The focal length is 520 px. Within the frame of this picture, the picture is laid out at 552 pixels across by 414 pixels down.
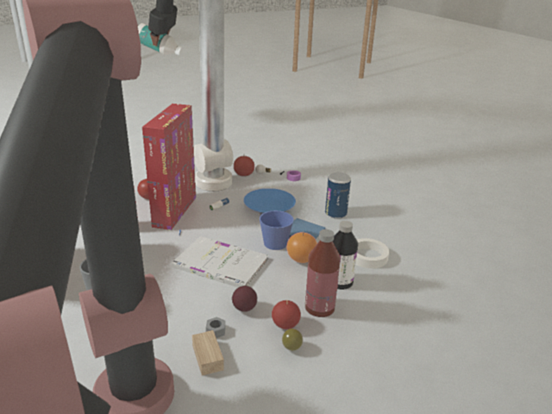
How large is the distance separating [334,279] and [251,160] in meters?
0.718

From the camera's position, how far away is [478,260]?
4.385 ft

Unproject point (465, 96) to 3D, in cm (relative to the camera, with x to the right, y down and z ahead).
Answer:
(96.7, -56.6, 263.7)

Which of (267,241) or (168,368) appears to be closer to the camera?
(168,368)

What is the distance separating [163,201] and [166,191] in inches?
1.33

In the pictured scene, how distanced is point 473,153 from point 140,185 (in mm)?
1243

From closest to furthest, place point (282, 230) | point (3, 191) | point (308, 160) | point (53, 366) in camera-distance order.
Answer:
1. point (53, 366)
2. point (3, 191)
3. point (282, 230)
4. point (308, 160)

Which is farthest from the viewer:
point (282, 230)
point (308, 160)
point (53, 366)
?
point (308, 160)

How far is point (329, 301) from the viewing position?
1108 millimetres

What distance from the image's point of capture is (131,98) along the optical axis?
242.0 centimetres

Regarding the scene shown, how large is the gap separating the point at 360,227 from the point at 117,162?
909 millimetres

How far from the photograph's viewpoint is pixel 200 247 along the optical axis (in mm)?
1325

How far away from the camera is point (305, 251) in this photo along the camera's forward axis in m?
1.261

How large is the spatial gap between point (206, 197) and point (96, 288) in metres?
0.836

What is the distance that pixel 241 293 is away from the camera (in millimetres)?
1106

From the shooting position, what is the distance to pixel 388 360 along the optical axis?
102.0cm

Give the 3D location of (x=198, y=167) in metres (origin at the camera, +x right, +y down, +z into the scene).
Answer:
(-0.243, -0.123, 1.626)

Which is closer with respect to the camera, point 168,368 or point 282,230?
point 168,368

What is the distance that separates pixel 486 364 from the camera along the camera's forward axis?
1020 mm

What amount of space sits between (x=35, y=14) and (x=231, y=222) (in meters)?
0.943

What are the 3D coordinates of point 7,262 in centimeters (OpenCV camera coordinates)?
(-17.5, 3.6, 33.7)

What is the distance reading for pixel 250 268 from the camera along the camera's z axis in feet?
4.114
